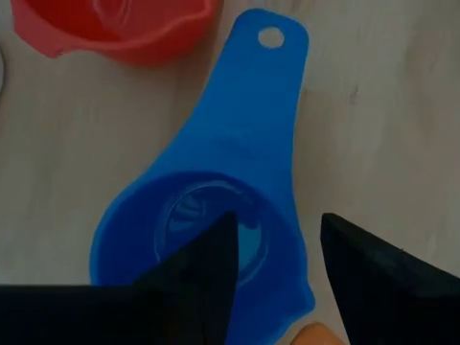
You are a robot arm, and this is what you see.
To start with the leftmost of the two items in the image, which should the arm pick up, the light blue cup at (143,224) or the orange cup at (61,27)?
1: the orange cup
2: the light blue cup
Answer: 1: the orange cup
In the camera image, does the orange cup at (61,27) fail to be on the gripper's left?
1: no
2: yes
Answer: 1: no
